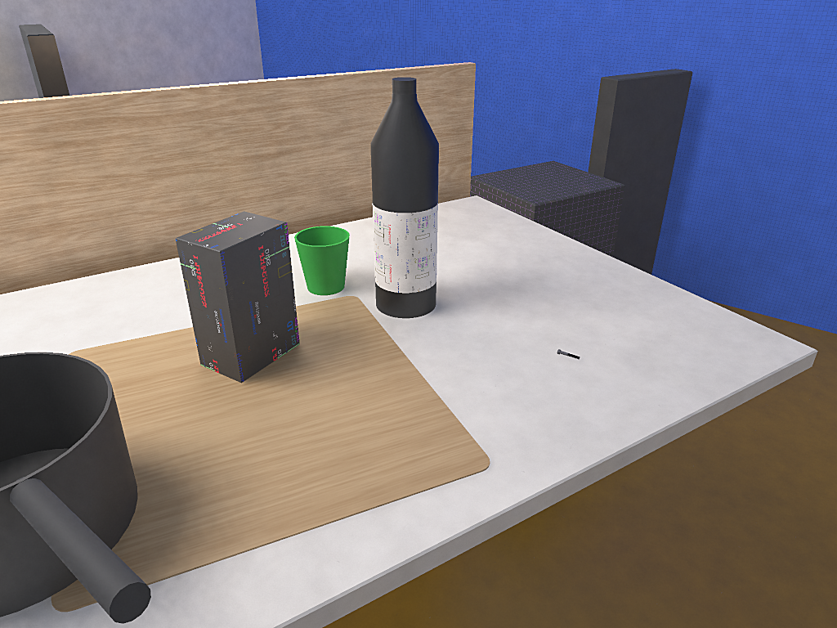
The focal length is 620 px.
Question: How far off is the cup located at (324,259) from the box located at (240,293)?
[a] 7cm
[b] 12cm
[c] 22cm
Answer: [c] 22cm

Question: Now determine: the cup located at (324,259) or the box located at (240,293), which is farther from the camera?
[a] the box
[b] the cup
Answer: [b] the cup

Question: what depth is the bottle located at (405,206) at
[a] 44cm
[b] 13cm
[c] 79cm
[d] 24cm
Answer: [c] 79cm

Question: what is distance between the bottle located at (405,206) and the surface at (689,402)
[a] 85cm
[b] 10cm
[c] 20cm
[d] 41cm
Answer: [d] 41cm

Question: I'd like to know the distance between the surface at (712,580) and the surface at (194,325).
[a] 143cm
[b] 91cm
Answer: [a] 143cm

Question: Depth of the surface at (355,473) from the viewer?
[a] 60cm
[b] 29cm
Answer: [a] 60cm

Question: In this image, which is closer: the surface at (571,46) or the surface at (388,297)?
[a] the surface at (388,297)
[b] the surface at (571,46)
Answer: [a] the surface at (388,297)

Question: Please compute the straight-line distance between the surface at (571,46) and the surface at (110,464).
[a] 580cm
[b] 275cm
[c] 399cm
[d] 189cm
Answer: [b] 275cm

